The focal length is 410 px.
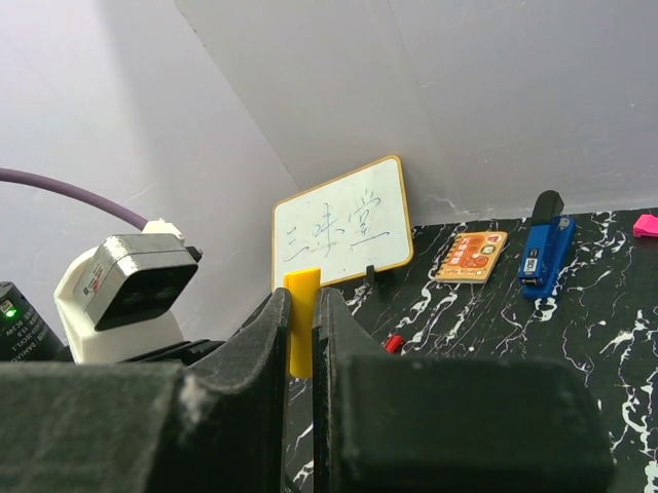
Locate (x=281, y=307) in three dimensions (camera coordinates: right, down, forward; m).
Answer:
(-0.014, 0.017, 0.117)

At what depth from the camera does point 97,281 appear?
17.4 cm

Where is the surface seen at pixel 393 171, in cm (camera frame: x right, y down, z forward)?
(11.2, -14.0, 71.6)

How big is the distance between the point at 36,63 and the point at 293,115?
43.7cm

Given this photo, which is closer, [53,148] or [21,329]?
[21,329]

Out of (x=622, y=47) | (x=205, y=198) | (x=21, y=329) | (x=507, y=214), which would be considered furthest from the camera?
(x=205, y=198)

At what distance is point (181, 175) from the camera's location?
2.599 ft

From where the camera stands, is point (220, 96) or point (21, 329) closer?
point (21, 329)

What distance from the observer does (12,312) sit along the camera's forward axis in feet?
0.654

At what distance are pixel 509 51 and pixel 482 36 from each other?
39 mm

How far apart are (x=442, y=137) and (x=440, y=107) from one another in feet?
0.164

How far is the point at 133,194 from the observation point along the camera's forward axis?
73.5cm

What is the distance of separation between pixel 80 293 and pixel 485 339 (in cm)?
42.5

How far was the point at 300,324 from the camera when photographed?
0.141m

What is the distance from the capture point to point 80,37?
26.95 inches

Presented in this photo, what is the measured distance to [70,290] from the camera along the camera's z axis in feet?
0.590

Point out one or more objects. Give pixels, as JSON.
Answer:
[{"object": "red cap", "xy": [391, 342]}]

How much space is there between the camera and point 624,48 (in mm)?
430
